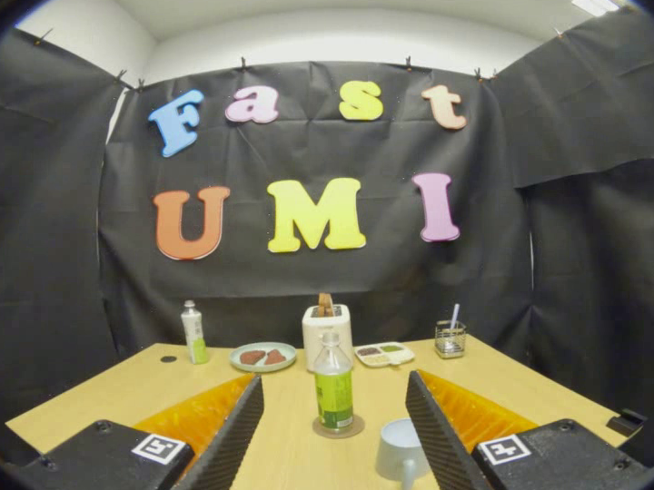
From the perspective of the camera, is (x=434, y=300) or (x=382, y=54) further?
(x=382, y=54)

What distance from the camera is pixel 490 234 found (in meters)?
1.04

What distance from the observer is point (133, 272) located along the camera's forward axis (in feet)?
3.15

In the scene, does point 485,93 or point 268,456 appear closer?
point 268,456

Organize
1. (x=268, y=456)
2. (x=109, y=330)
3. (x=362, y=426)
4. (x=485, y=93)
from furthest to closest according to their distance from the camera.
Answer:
(x=485, y=93), (x=109, y=330), (x=362, y=426), (x=268, y=456)

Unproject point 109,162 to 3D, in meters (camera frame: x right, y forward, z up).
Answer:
(-0.975, 0.987, 0.441)

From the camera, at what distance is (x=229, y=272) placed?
3.287 ft

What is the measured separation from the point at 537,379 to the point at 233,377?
2.518 feet

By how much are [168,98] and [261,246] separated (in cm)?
99.4

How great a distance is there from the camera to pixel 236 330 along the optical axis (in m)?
0.97

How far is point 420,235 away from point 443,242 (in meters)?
0.10

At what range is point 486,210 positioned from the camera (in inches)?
41.49

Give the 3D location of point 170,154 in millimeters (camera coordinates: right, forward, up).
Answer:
(-666, 1062, 450)

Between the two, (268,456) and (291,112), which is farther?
(291,112)

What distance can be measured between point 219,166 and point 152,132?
452 mm

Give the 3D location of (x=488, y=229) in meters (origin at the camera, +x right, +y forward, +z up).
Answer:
(0.643, 1.046, 0.081)

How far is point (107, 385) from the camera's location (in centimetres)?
48.8

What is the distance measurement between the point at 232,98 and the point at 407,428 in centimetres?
141.2

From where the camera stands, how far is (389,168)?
1.08 m

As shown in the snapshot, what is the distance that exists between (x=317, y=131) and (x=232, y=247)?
618mm

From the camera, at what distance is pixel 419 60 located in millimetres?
1148

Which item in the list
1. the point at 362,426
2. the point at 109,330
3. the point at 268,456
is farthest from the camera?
the point at 109,330

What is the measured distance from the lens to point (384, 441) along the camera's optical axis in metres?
0.28
